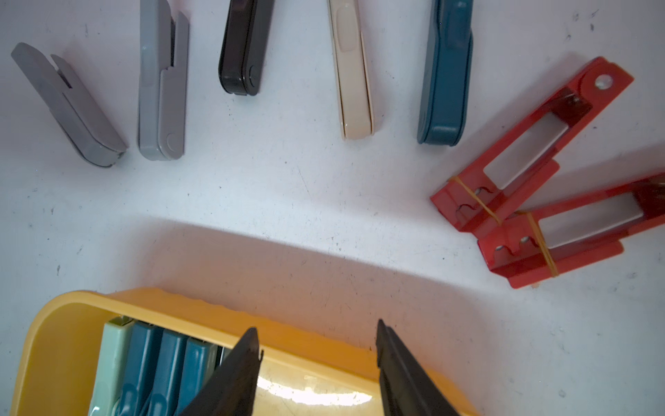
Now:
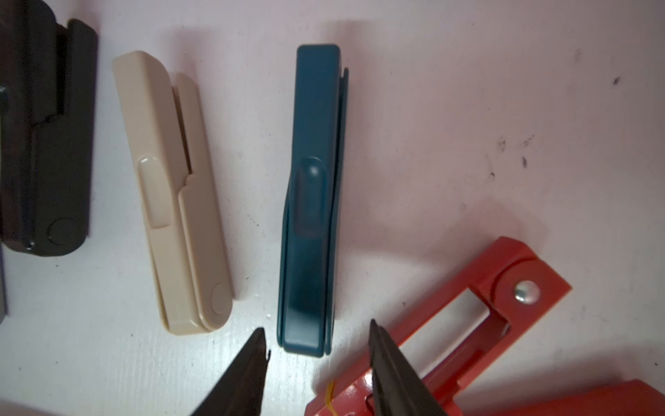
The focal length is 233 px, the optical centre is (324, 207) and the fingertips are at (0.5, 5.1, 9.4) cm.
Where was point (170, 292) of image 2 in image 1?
[350, 99]
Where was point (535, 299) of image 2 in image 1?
[609, 85]
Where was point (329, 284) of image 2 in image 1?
[466, 89]
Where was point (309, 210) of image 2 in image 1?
[454, 38]
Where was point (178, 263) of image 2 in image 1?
[359, 76]
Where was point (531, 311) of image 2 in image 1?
[606, 94]
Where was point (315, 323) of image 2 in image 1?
[458, 110]
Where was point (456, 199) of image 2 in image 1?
[542, 54]
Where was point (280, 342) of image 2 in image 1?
[425, 133]
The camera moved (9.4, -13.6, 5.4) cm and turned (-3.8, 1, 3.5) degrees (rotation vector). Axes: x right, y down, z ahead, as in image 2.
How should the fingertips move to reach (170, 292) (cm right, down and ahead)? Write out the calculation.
Match in image 1: (350, 99)
Lens distortion: small, but non-square pixels can throw off triangulation
Estimated depth ≈ 12.5 cm
Right of the camera ≈ -8.2 cm
Down from the camera ≈ 4.2 cm
Offset = (right, down, depth) − fingertips = (-8.2, 4.2, 12.5) − (0.5, 5.1, 9.4) = (-8.7, -0.9, 3.1) cm
Between the fingers? no
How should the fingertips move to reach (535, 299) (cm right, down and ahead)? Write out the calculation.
Match in image 1: (609, 85)
Lens distortion: small, but non-square pixels can throw off triangulation
Estimated depth ≈ 10.0 cm
Right of the camera ≈ 9.1 cm
Down from the camera ≈ 3.6 cm
Offset = (right, down, depth) − fingertips = (9.1, 3.6, 10.0) − (0.5, 5.1, 9.4) = (8.6, -1.5, 0.6) cm
Between the fingers? no
